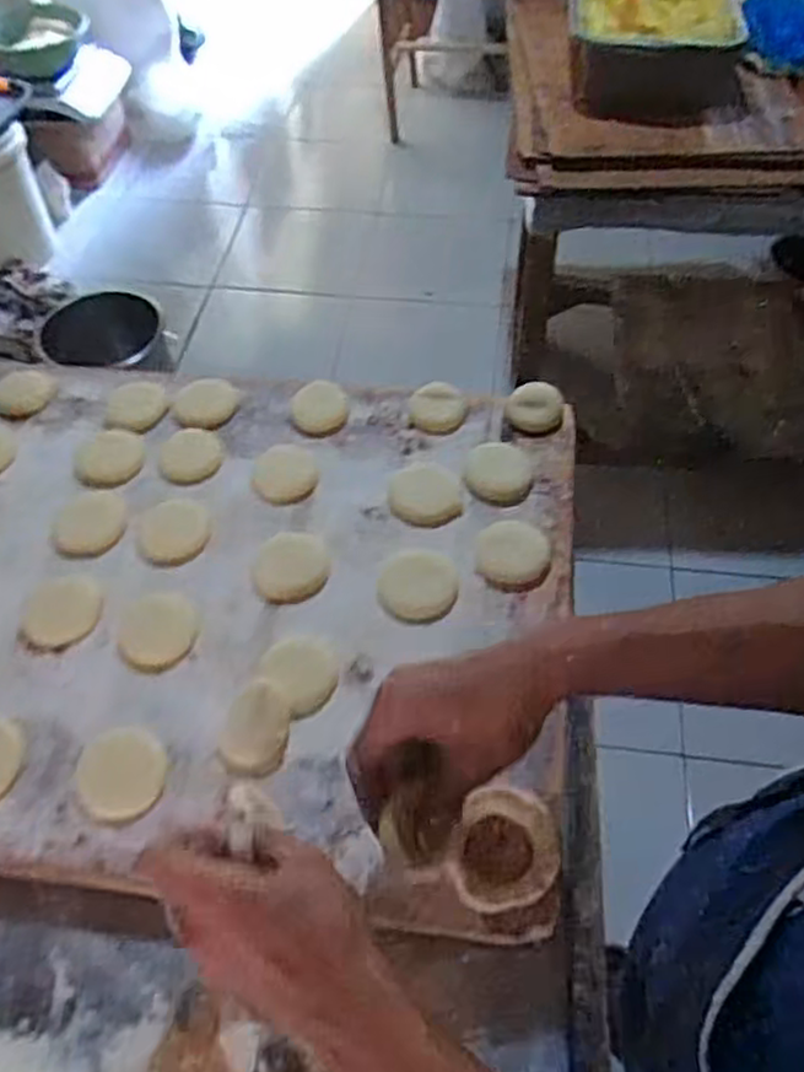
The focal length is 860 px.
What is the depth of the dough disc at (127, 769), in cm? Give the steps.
Opposite edges: (121, 727), (121, 824)
Physical size ≈ 6.0 cm
Size in the image = 824 - 727 = 97 px
Depth = focal length · physical size / size in the image = 860 · 6.0 / 97 = 53.2 cm
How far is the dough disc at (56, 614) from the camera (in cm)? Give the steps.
Opposite edges: (22, 615), (100, 614)
Physical size ≈ 5.5 cm
Size in the image = √((100 - 22)² + (615 - 614)²) = 78 px
Depth = focal length · physical size / size in the image = 860 · 5.5 / 78 = 60.6 cm
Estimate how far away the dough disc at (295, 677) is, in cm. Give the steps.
Opposite edges: (273, 644), (323, 706)
Physical size ≈ 5.3 cm
Size in the image = √((323 - 273)² + (706 - 644)²) = 80 px
Depth = focal length · physical size / size in the image = 860 · 5.3 / 80 = 57.0 cm
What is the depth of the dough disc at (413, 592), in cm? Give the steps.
Opposite edges: (377, 587), (459, 587)
Physical size ≈ 5.8 cm
Size in the image = 459 - 377 = 82 px
Depth = focal length · physical size / size in the image = 860 · 5.8 / 82 = 60.8 cm
